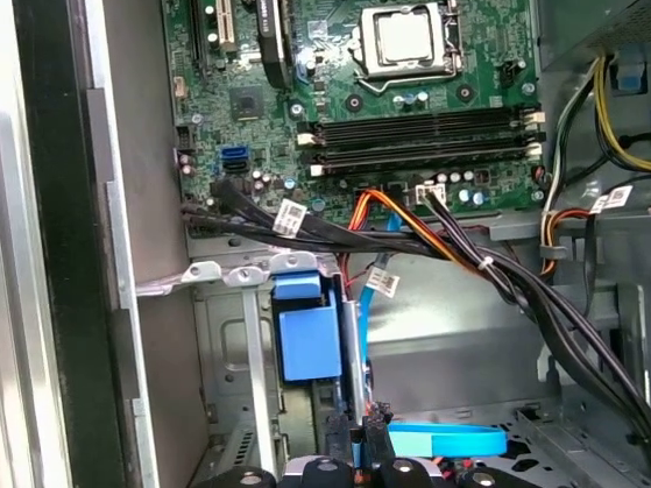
For this image, determine the depth of the disk @ (x=356, y=360). Answer in cm. Answer in JSON.
=> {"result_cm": 18.2}
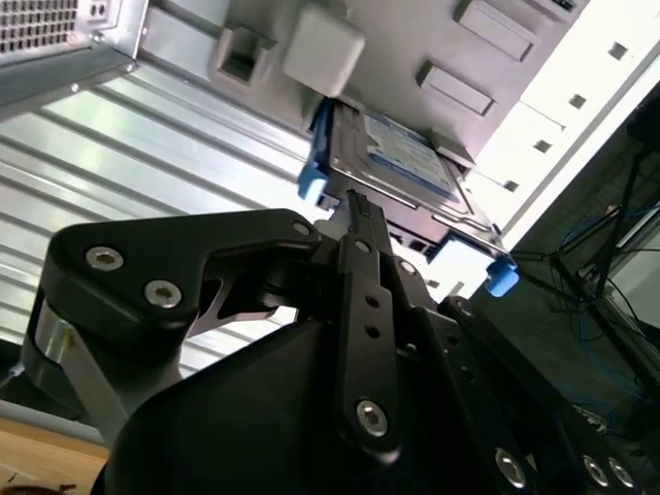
For this image, determine the depth of the disk @ (x=408, y=154). Answer in cm. Answer in JSON.
=> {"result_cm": 25.3}
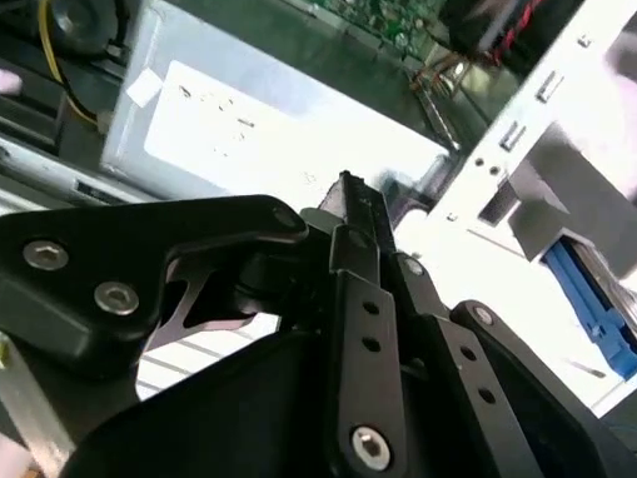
For this image, determine the depth of the disk @ (x=598, y=285). Answer in cm. Answer in JSON.
=> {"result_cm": 31.9}
